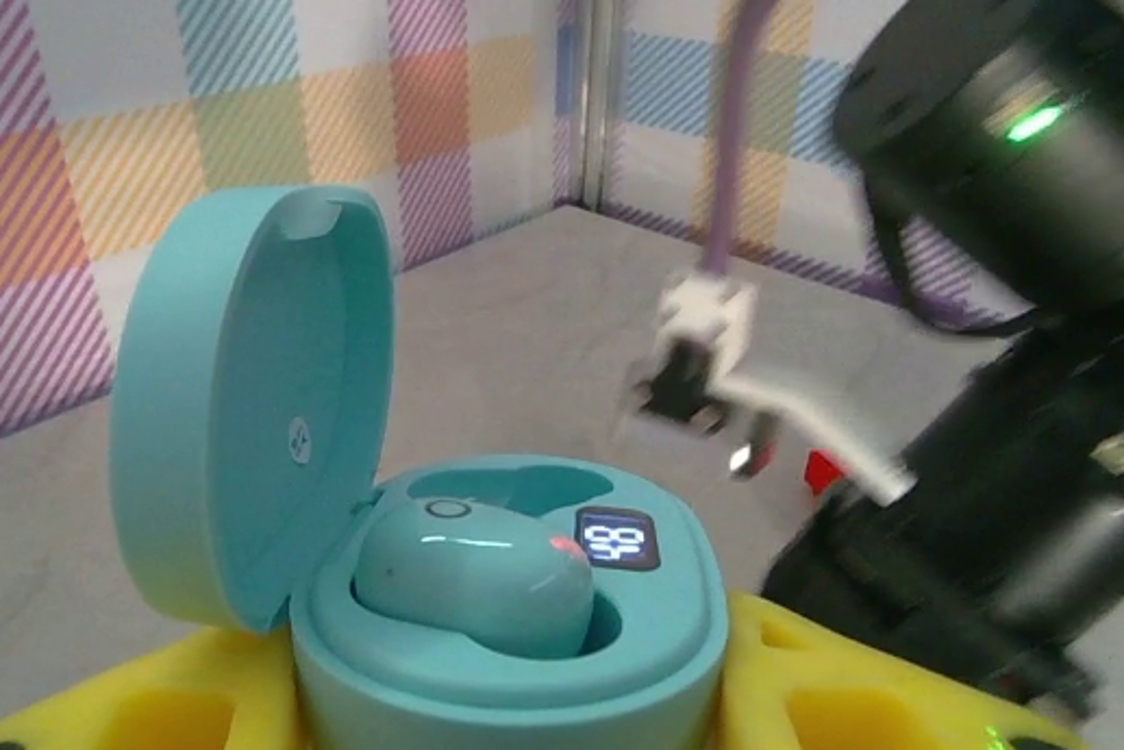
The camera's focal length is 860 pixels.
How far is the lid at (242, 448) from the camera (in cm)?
6.9
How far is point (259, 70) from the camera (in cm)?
58.6
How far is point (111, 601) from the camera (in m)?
0.391
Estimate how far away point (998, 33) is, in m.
0.153
